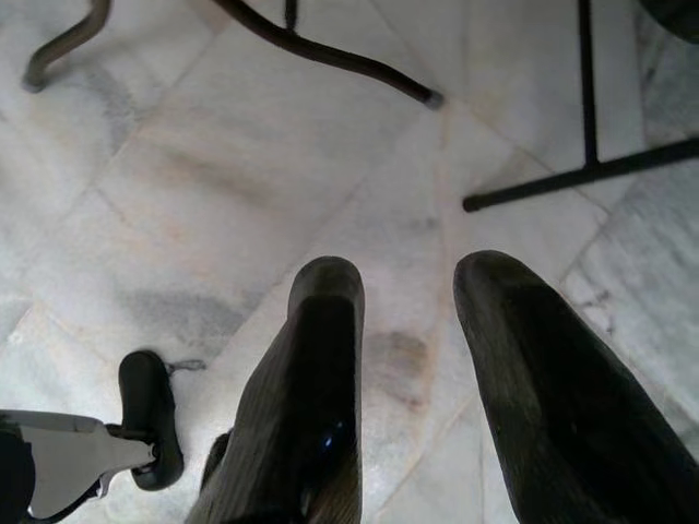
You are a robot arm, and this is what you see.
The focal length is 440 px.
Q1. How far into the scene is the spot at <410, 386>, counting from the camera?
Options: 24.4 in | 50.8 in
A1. 24.4 in

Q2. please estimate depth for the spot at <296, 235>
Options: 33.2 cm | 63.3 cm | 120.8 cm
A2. 63.3 cm

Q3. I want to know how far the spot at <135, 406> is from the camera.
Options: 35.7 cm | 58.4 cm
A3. 58.4 cm

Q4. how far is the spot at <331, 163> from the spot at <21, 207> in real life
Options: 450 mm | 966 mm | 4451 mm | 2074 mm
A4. 450 mm

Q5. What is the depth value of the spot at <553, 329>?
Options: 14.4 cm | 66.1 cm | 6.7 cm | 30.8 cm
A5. 6.7 cm

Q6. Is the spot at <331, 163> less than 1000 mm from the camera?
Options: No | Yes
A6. Yes

